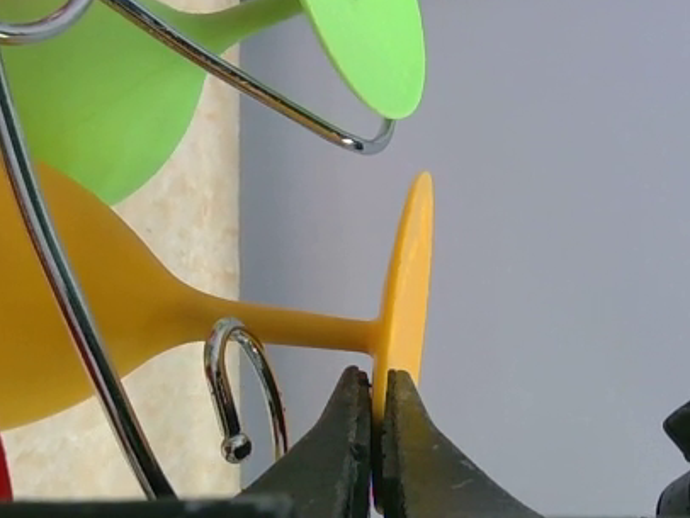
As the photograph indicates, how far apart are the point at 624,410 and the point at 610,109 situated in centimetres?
32.4

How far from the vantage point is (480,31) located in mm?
771

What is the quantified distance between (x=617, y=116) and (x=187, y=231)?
0.474 m

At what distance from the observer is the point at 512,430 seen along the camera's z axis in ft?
2.388

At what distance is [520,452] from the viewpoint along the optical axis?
2.372ft

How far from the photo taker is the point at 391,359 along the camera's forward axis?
13.5 centimetres

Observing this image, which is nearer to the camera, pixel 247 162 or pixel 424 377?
pixel 424 377

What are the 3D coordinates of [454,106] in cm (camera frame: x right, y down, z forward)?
(12.8, -17.7, 77.7)

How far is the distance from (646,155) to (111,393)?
2.275 feet

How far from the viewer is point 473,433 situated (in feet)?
2.440

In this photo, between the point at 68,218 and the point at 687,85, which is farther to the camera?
the point at 687,85

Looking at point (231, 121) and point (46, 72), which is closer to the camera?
point (46, 72)

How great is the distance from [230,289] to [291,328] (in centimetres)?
64.3

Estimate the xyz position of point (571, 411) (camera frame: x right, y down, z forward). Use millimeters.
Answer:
(248, 167, 706)

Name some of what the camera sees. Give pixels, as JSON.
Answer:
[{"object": "opaque orange wine glass", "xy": [11, 315]}]

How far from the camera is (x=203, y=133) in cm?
73.5

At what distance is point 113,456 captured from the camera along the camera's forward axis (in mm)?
581

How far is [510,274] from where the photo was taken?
29.14 inches
